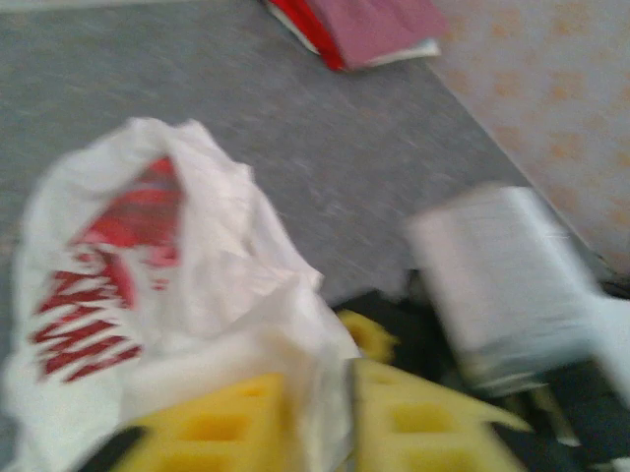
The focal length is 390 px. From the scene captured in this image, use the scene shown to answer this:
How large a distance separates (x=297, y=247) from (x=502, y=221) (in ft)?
1.09

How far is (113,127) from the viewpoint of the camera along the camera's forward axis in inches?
15.76

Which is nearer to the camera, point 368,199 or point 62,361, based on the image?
point 62,361

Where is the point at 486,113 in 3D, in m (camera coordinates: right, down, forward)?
(0.325, -0.227, 0.707)

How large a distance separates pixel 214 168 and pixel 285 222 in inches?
4.21

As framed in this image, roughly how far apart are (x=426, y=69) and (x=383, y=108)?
16.5cm

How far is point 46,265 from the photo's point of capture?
318 millimetres

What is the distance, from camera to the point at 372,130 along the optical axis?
53.8cm

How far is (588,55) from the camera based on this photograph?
1.835 ft

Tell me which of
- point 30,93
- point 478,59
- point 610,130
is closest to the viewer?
point 30,93

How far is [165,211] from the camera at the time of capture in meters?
0.31

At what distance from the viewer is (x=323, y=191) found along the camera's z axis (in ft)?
1.50

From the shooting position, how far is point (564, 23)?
22.32 inches

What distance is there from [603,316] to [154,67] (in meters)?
0.50

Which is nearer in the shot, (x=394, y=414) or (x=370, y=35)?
(x=394, y=414)

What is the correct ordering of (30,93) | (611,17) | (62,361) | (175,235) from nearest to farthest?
(62,361)
(175,235)
(30,93)
(611,17)

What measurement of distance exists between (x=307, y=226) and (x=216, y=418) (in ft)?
1.18

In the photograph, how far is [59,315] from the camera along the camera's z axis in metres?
0.27

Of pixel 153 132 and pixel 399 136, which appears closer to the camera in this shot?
pixel 153 132

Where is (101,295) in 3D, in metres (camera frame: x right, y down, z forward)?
(-0.155, 0.044, 0.286)

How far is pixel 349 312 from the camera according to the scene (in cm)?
14.7

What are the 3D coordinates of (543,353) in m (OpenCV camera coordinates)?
(0.045, 0.022, 0.073)

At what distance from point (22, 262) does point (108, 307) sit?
9.4 centimetres
